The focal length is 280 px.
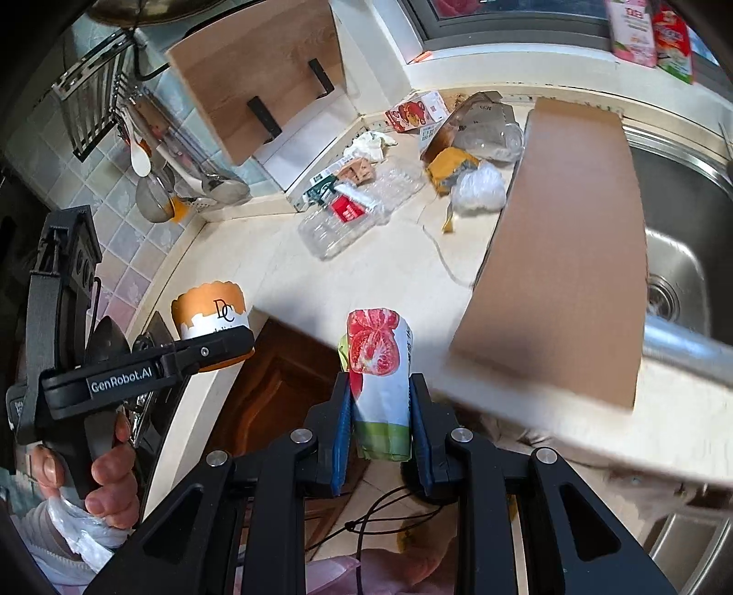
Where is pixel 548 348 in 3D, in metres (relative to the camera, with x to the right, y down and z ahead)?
(0.134, 0.026, 0.191)

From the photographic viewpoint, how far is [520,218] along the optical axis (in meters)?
0.256

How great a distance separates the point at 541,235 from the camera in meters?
0.236

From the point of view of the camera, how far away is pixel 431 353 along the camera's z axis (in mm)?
255

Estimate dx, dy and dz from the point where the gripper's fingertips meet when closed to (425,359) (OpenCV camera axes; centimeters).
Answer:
(4.4, 0.3, 12.6)

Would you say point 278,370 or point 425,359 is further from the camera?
point 278,370

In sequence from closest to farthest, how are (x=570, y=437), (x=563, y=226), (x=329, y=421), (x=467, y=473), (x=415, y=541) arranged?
(x=467, y=473)
(x=329, y=421)
(x=570, y=437)
(x=563, y=226)
(x=415, y=541)

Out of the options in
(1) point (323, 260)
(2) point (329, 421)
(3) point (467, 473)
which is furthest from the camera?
(1) point (323, 260)

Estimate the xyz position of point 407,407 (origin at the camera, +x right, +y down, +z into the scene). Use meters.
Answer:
(0.012, 0.034, 0.100)

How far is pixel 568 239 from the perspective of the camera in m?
0.222

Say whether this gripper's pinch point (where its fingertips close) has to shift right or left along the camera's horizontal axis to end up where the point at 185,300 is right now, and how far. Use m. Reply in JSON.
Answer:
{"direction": "left", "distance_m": 0.121}

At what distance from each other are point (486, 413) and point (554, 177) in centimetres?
27.8

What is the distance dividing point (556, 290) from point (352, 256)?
0.249m

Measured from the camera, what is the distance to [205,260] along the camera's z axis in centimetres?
61.6

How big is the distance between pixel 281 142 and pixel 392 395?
0.502m

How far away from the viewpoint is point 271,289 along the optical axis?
0.415m

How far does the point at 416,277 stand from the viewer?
1.003 feet

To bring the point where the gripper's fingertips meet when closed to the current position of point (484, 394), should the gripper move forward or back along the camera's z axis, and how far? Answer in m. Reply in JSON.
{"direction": "forward", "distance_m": 0.087}

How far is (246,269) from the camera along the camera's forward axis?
48.5 centimetres

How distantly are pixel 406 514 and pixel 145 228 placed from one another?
1314mm

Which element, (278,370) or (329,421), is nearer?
(329,421)

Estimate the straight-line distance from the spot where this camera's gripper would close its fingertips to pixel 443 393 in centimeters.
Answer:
12.4

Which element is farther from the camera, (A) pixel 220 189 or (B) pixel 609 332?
(A) pixel 220 189

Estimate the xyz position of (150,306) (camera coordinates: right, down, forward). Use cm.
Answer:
(-71.7, -2.6, 69.7)

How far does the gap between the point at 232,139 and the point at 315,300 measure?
0.911 ft

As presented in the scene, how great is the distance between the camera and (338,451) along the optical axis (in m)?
0.074

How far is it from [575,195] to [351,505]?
3.922ft
